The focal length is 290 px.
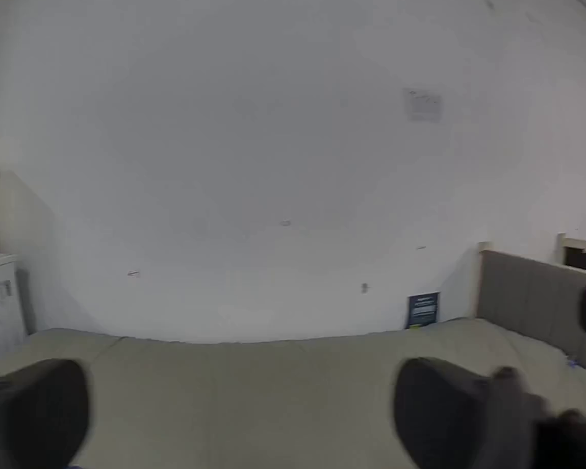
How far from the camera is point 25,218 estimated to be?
3.218 feet

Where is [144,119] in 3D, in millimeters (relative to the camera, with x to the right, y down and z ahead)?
(-606, -482, 1029)

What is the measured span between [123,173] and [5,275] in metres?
0.721

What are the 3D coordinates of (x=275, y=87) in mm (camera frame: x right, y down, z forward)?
(-57, -605, 1092)

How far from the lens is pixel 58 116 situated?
96.1 centimetres

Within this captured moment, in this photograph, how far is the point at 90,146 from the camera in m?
1.004

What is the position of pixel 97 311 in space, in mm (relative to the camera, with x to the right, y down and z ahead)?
(-857, 357, 1060)

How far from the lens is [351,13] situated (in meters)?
1.105

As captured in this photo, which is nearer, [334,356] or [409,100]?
[334,356]

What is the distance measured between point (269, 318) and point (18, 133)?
153.4 cm

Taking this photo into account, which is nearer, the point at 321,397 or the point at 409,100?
the point at 321,397

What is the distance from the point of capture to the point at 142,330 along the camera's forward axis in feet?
3.572

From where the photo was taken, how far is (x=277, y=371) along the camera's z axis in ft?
2.887

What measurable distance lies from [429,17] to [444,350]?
5.117 ft

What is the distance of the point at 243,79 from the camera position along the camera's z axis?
107.1 centimetres

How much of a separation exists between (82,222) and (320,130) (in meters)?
1.098

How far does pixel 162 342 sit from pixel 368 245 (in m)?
0.928

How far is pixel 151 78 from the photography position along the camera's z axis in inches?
39.92

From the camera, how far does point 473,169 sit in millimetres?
1235

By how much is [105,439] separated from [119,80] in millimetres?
1328
